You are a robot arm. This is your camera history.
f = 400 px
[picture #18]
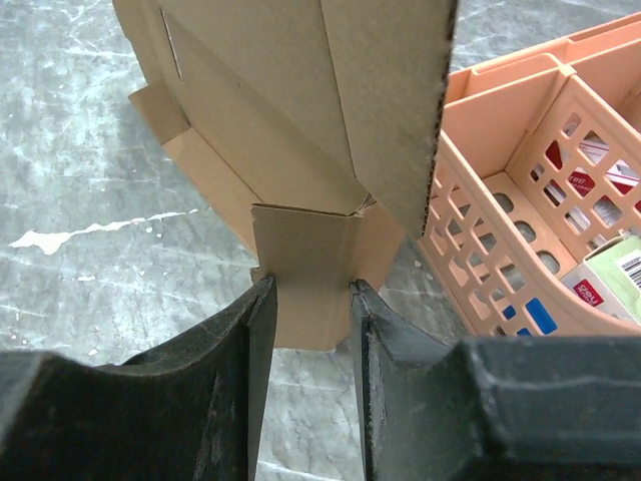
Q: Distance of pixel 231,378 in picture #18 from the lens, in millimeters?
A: ~82 millimetres
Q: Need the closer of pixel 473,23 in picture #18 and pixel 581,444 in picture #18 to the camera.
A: pixel 581,444 in picture #18
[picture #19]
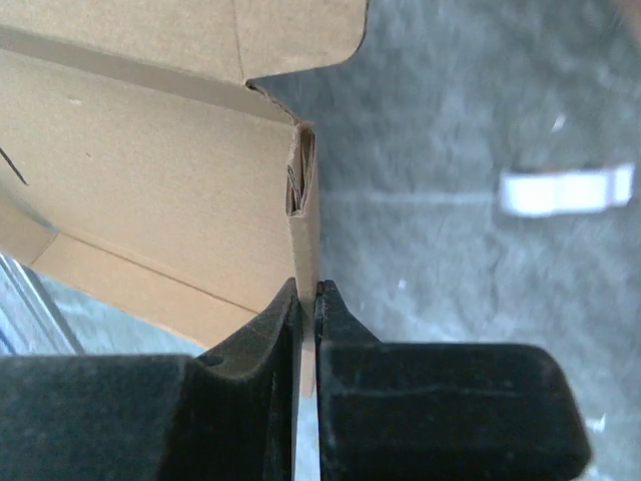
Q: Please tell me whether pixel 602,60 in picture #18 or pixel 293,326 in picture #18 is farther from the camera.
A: pixel 602,60 in picture #18
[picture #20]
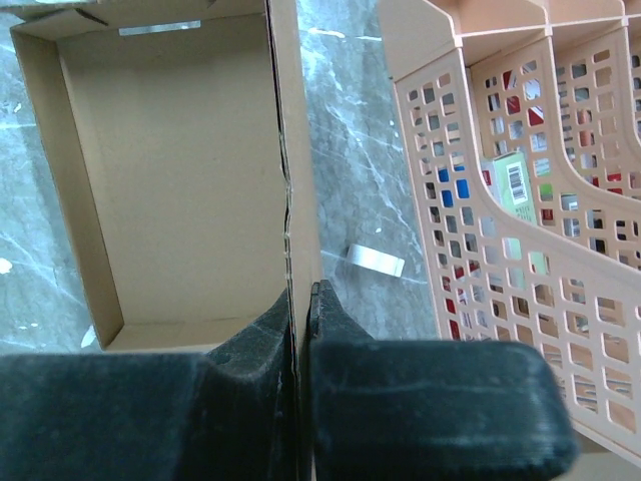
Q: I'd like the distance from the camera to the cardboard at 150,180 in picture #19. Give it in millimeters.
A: ~180 millimetres
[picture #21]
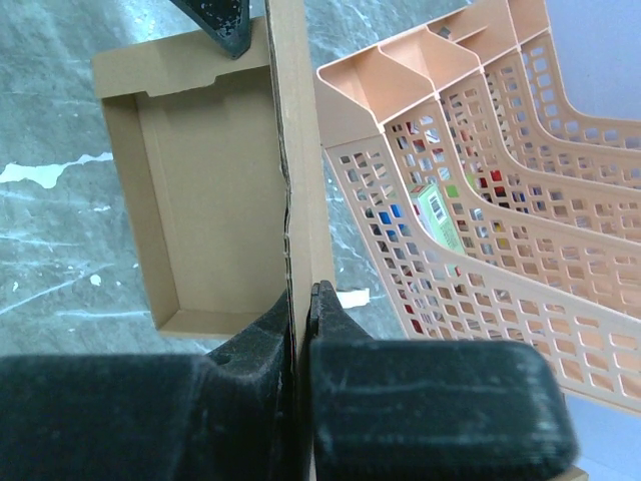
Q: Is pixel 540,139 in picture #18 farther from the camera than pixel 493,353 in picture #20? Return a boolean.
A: true
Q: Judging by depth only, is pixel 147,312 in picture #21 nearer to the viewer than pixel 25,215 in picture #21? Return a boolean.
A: false
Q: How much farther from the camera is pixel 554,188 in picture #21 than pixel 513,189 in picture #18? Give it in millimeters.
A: 150 millimetres
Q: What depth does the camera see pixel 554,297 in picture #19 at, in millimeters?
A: ~200 millimetres
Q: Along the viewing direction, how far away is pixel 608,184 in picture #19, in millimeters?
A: ~178 millimetres
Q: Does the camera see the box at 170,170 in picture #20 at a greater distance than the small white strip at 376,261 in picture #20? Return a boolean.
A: false
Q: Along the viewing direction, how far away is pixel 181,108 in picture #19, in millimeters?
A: ~149 millimetres
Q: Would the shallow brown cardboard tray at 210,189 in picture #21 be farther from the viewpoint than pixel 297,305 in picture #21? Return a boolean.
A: true
